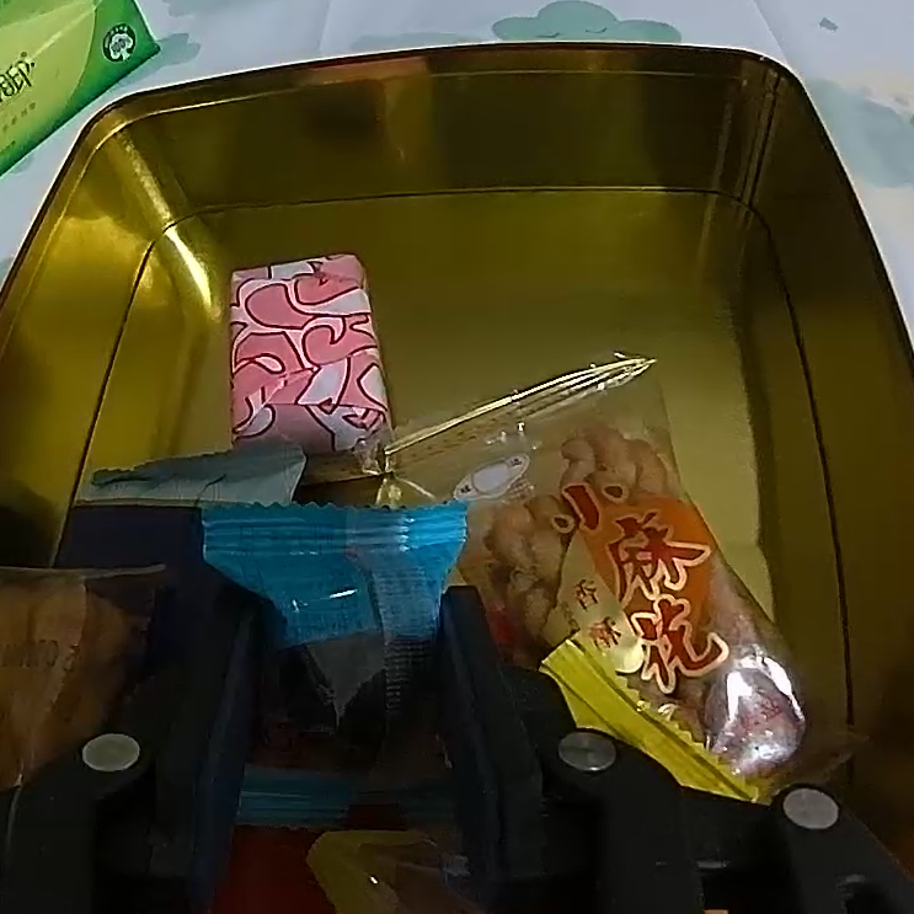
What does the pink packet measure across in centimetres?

3.1 cm

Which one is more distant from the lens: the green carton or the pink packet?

the green carton

